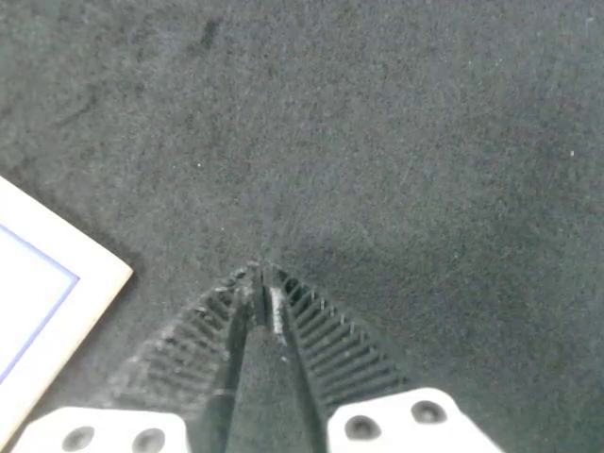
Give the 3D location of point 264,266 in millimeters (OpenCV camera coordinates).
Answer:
(-11, 15, 142)

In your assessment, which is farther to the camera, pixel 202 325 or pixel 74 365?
pixel 74 365

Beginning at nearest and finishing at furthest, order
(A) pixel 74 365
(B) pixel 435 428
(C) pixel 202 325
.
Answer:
1. (B) pixel 435 428
2. (C) pixel 202 325
3. (A) pixel 74 365

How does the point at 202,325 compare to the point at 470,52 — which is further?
the point at 470,52

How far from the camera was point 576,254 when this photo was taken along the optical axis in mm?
156

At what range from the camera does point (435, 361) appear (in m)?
0.150

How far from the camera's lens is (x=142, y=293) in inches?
5.53

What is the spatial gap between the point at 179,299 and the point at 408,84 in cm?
10.7

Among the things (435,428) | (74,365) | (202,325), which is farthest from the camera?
(74,365)

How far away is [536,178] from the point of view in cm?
15.5

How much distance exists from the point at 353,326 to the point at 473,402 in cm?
8.1

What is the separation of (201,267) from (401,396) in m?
0.083

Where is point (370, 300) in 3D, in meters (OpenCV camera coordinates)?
(0.025, 0.028, 0.148)

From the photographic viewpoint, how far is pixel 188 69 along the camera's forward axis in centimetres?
14.3

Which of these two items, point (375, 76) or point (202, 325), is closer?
point (202, 325)

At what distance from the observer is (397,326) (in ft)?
0.488

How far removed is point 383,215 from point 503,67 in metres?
0.069

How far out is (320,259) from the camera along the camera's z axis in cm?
14.6

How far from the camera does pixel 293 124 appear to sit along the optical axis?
0.479 feet

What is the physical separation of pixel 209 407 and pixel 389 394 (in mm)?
34

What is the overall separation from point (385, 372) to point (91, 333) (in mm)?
99

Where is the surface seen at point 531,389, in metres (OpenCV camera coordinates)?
(0.084, 0.061, 0.154)

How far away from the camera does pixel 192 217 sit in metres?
0.142
